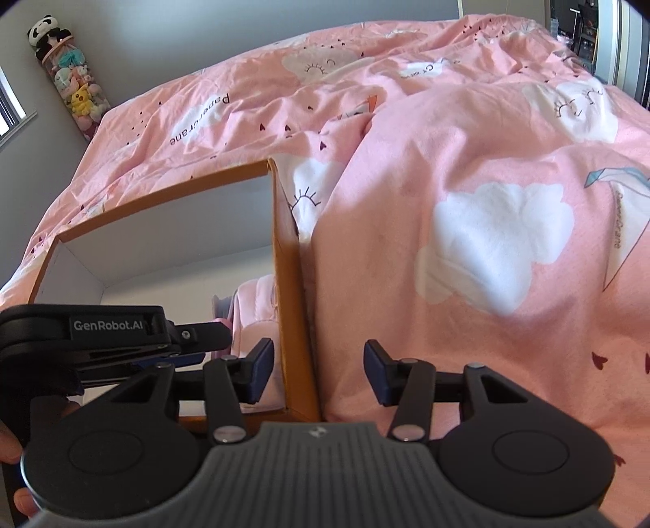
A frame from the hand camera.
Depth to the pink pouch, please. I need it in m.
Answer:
about 0.209m
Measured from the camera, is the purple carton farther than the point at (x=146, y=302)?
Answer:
I can't spot any purple carton.
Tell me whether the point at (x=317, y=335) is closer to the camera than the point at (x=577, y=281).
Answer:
no
